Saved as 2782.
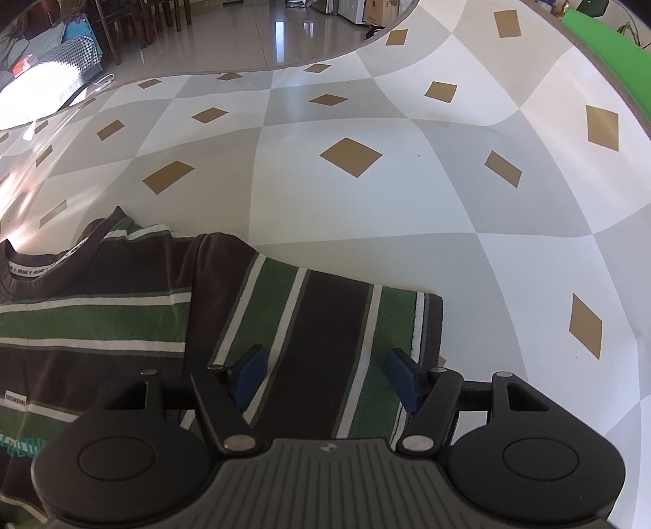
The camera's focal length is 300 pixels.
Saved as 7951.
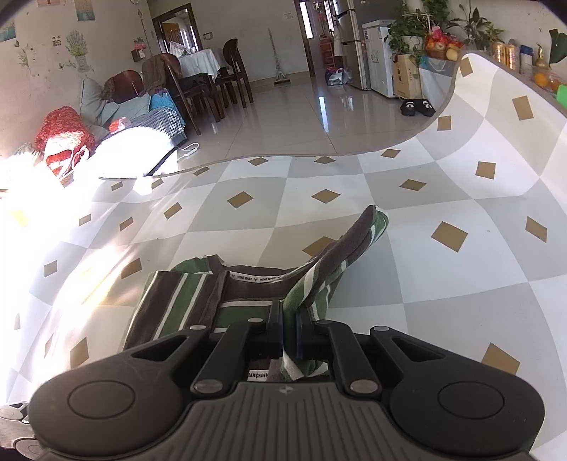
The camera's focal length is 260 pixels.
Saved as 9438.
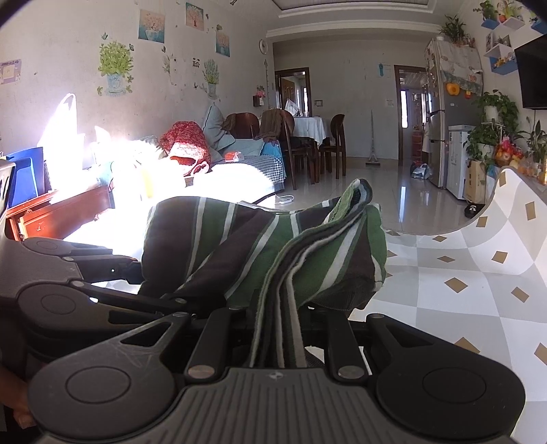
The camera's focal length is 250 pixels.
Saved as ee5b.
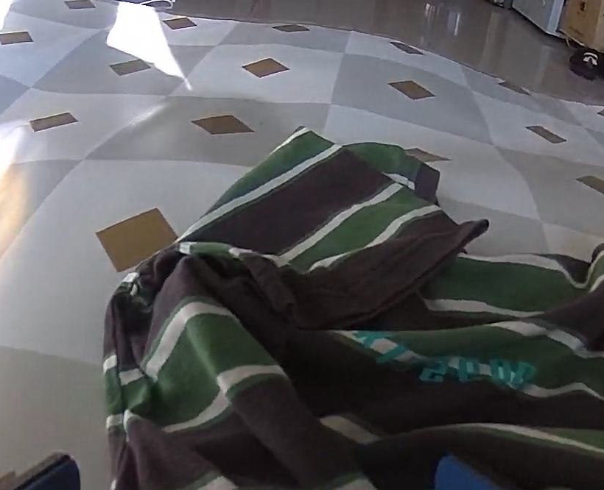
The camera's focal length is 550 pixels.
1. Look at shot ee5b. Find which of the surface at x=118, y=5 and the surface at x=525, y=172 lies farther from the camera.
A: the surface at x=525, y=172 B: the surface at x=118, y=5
B
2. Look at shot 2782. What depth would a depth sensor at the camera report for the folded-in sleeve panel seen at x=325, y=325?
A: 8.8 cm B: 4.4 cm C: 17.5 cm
C
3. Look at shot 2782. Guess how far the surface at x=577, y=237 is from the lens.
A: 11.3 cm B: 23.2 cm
B
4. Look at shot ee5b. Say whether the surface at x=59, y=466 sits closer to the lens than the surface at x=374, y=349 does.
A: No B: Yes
B
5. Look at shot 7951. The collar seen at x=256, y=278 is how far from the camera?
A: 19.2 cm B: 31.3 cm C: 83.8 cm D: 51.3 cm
B
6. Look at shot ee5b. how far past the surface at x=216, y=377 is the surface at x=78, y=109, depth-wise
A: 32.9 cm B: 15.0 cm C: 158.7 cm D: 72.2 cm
A
